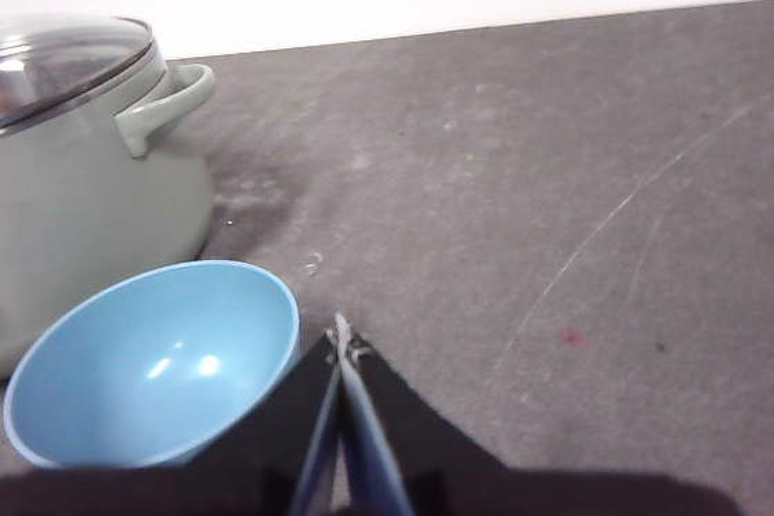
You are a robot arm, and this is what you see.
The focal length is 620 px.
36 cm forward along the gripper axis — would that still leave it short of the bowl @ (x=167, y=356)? no
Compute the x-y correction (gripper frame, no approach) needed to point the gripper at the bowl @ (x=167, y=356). The alignment correction needed for the bowl @ (x=167, y=356) in the tool frame is 8.4 cm left and 9.5 cm down.
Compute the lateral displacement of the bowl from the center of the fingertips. The lateral shift required before the jaws line up with the bowl is 8.4 cm left.
